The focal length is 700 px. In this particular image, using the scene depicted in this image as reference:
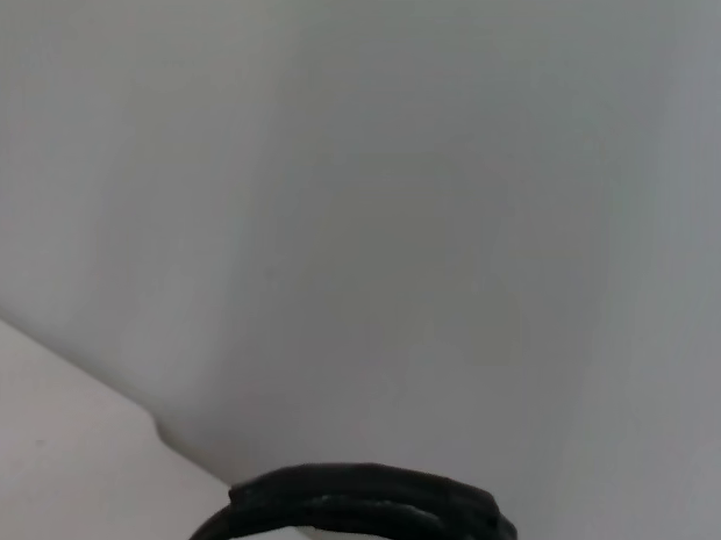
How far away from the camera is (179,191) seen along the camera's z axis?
56.9 cm

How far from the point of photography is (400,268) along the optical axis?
0.46 metres

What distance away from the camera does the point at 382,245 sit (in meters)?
0.47

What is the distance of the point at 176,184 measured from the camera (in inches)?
22.49

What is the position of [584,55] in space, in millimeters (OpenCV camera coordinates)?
(122, -117, 386)

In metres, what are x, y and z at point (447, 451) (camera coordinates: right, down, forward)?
(0.055, 0.115, 0.445)

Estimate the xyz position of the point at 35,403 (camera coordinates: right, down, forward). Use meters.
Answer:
(-0.257, 0.106, 0.565)

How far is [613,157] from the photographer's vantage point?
0.38m

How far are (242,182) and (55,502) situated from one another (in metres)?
0.25

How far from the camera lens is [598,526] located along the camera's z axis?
394 millimetres

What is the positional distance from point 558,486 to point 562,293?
0.365 feet

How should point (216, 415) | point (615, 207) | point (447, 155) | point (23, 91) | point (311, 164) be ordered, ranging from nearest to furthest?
point (615, 207) → point (447, 155) → point (311, 164) → point (216, 415) → point (23, 91)

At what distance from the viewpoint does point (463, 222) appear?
432 millimetres

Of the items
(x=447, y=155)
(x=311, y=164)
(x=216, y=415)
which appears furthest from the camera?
(x=216, y=415)

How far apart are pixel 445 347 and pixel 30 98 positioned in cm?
47.1

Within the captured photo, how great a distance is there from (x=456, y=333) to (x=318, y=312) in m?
0.11

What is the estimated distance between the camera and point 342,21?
0.47 meters

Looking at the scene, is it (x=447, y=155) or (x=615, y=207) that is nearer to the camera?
(x=615, y=207)

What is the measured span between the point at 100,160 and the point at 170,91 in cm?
10.3

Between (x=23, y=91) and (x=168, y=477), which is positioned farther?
(x=23, y=91)

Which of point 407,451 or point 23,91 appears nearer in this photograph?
point 407,451

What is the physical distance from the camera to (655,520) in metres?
0.38

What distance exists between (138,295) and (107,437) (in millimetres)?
123
